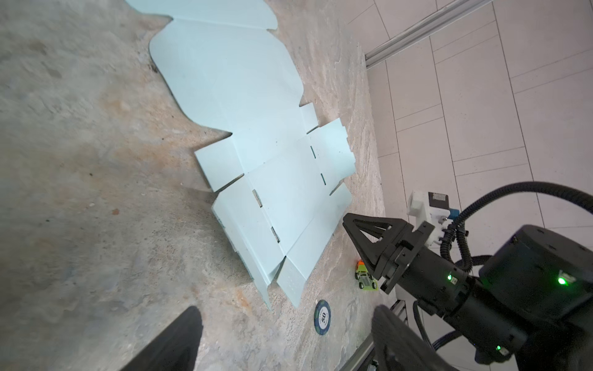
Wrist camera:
Would the round token remain out of reach after the fingertips travel 300 mm straight toward it?

No.

If the gripper's fingertips can travel only 180 mm, is the green-orange toy car within reach?

No.

